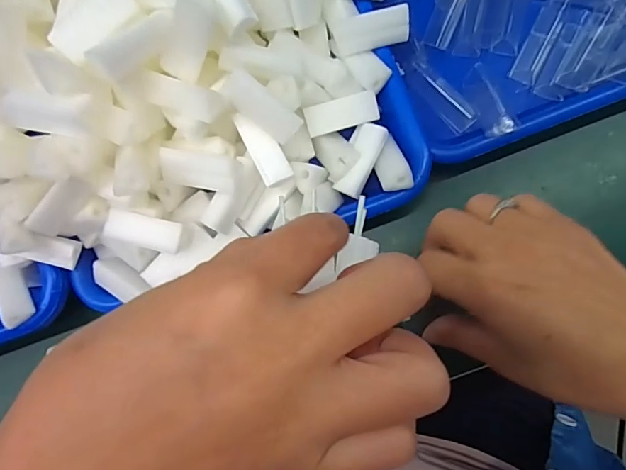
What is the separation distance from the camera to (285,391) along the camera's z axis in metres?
0.111

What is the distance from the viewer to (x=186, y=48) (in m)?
0.235

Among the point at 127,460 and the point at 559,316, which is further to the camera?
the point at 559,316

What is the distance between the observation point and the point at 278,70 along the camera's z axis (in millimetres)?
260

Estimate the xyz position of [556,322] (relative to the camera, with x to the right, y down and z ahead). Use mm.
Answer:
(102, 37, 183)

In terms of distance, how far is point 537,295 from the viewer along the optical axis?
187mm

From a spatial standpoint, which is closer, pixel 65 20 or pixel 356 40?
pixel 65 20

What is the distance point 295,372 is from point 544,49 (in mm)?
289

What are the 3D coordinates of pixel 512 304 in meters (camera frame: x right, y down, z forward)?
(0.087, 0.030, 0.191)

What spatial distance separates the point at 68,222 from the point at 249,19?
15.6 centimetres

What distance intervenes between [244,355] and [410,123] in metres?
0.214

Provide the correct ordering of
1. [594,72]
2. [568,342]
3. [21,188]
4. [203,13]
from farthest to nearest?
[594,72]
[21,188]
[203,13]
[568,342]

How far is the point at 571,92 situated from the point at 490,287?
16.8 cm

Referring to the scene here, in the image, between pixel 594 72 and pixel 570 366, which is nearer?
pixel 570 366

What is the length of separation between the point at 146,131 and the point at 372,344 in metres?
0.189

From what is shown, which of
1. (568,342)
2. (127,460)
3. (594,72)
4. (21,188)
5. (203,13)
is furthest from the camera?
(594,72)

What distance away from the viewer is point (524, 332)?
0.190 metres

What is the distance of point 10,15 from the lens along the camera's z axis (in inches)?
9.52

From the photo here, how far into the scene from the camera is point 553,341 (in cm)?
18.3

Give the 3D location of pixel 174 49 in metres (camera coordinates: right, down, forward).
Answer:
(-0.070, -0.093, 0.234)

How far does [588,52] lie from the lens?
0.283 metres

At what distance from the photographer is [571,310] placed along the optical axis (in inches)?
7.18

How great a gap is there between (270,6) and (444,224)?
15.8 cm
